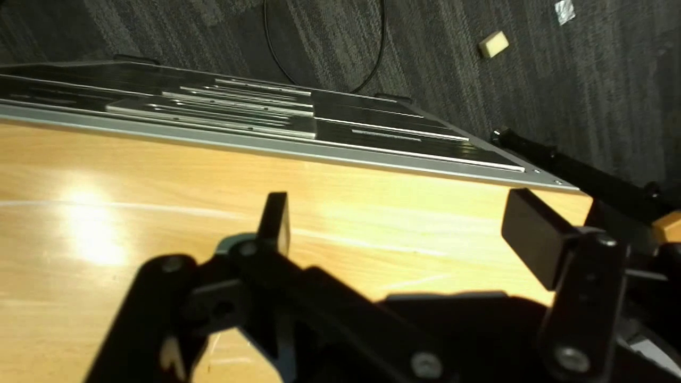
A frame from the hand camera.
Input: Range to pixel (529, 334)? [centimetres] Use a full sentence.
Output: The z-distance from the camera to pixel (529, 334) is 7.6 cm.
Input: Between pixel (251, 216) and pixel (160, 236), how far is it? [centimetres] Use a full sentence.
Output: The vector from pixel (160, 236) to pixel (251, 216) has a length of 8.4 cm.
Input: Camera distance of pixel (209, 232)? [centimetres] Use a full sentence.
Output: Pixel (209, 232) is at a depth of 34.6 cm.
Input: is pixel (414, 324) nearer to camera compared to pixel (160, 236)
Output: Yes.
